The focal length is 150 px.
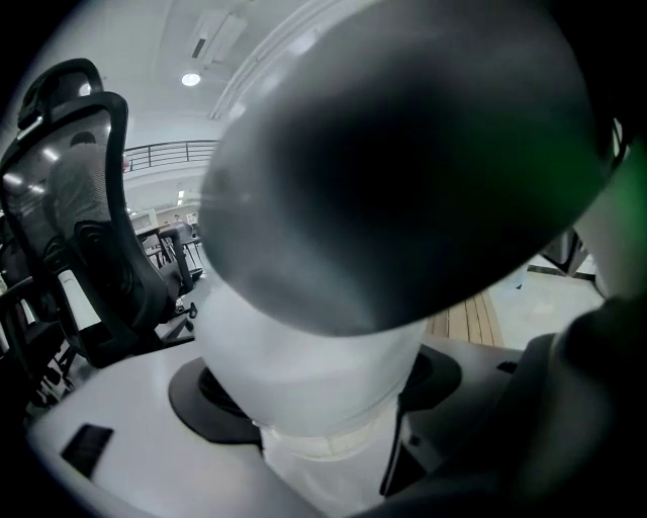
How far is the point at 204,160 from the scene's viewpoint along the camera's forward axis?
3609 mm

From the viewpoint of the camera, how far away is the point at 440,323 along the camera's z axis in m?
0.74

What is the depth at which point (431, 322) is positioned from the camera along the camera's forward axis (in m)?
0.76

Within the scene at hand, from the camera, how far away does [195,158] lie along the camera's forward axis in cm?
334.3
